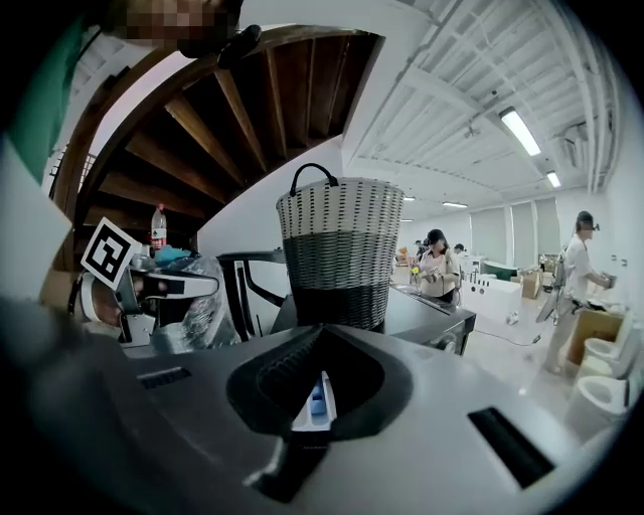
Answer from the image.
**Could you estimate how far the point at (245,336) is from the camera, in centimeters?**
107.3cm

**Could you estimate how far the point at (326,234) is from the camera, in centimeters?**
38.3cm

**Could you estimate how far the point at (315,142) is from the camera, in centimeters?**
163.9cm

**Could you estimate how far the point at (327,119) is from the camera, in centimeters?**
132.6cm

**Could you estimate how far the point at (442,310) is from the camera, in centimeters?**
45.7cm

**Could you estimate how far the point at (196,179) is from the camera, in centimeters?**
100.3cm

